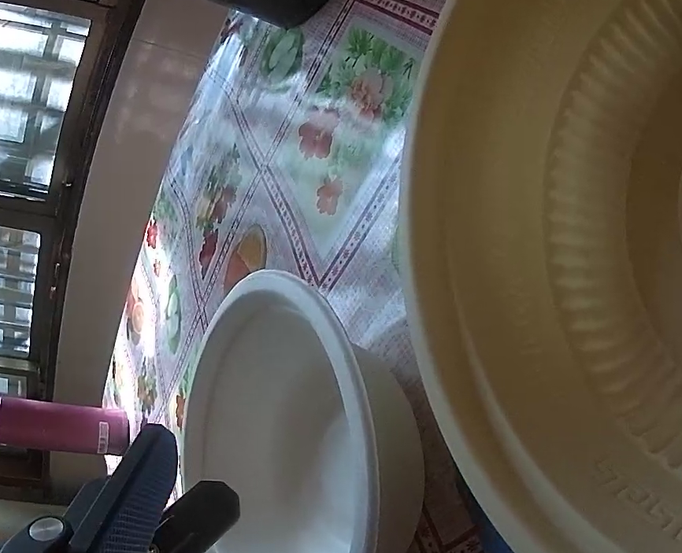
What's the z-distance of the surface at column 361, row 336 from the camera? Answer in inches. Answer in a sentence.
From the lens, the surface at column 361, row 336 is about 7.1 inches away.
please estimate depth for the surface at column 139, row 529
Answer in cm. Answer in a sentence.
The surface at column 139, row 529 sits 7.9 centimeters from the camera.
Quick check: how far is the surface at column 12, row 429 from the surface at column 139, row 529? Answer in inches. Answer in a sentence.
The surface at column 12, row 429 and the surface at column 139, row 529 sit about 21.4 inches from each other.
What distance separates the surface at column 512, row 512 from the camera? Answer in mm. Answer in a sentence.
The surface at column 512, row 512 lies at roughly 61 millimeters from the camera.
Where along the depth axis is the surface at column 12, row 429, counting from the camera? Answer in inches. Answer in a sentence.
Seen from the camera, the surface at column 12, row 429 lies at a depth of 18.3 inches.
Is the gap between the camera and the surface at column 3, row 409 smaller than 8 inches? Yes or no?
No
